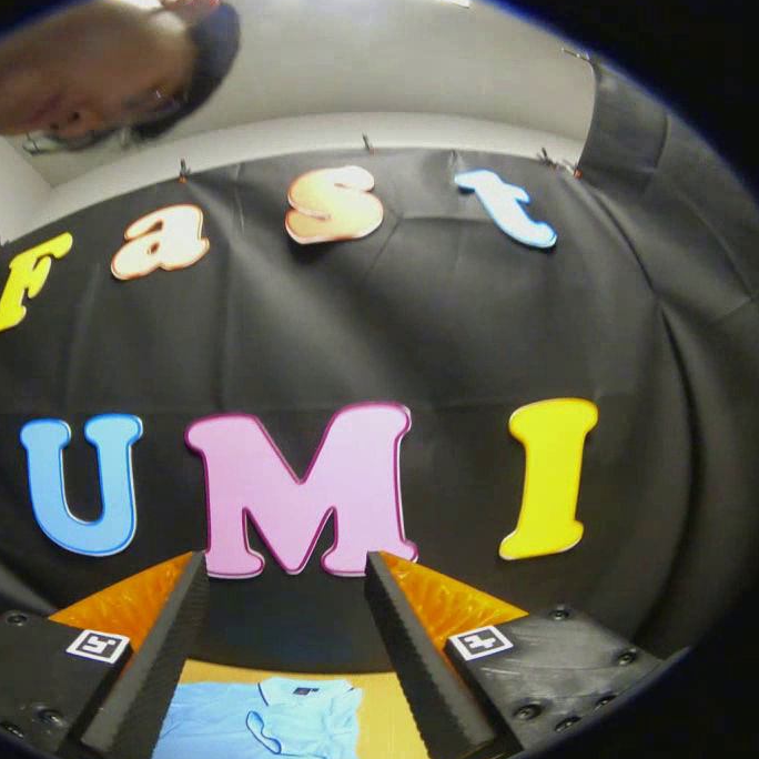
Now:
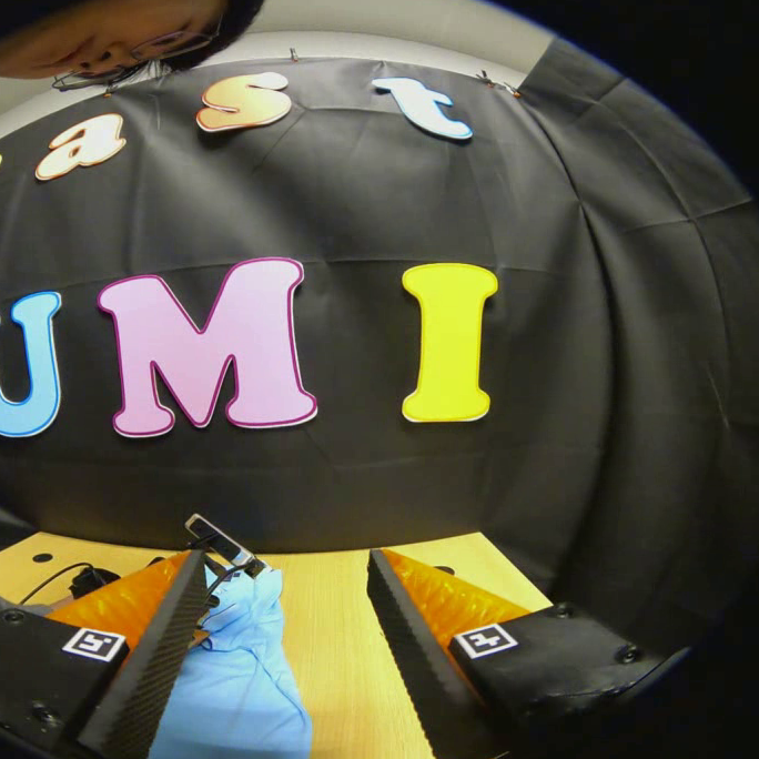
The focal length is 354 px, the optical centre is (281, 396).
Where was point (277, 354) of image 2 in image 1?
[381, 506]
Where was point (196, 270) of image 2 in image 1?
[296, 413]
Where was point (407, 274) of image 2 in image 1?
[514, 417]
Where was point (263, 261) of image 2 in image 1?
[368, 407]
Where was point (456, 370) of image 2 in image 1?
[555, 505]
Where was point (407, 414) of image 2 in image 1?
[504, 553]
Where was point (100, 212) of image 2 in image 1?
[185, 329]
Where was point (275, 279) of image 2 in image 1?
[382, 428]
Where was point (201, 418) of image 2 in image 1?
[294, 566]
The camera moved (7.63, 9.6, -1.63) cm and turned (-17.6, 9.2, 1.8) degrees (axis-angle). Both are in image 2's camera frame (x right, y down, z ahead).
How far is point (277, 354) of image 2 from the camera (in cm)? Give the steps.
Match in image 1: (381, 506)
Lens distortion: too large to triangulate
Depth ≈ 55.7 cm
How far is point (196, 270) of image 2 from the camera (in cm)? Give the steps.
Match in image 1: (296, 413)
Lens distortion: too large to triangulate
Depth ≈ 54.3 cm
